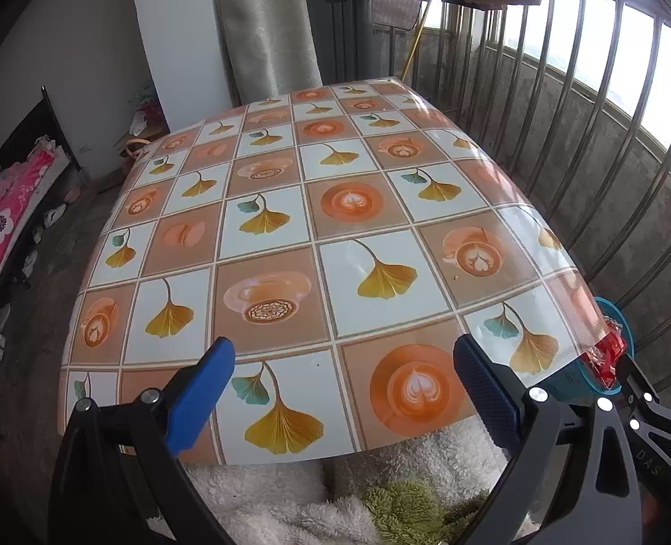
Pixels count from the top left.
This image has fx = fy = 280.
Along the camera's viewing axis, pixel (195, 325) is 8.1 inches out.
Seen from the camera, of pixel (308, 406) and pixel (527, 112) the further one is pixel (527, 112).
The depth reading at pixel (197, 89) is 28.8 inches.
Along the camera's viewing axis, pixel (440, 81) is 50.8 inches out.
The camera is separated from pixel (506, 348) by 6.9 inches.
